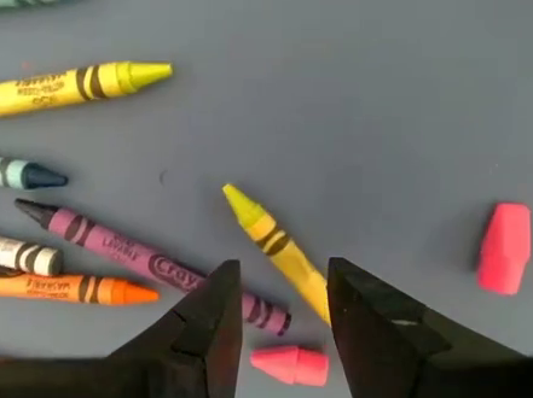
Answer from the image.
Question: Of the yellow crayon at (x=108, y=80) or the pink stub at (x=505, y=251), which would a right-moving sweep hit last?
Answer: The pink stub.

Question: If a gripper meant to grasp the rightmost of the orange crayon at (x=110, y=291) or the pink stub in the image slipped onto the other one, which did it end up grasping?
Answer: The orange crayon.

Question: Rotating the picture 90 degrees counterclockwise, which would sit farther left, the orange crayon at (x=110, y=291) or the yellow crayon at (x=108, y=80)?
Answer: The yellow crayon.

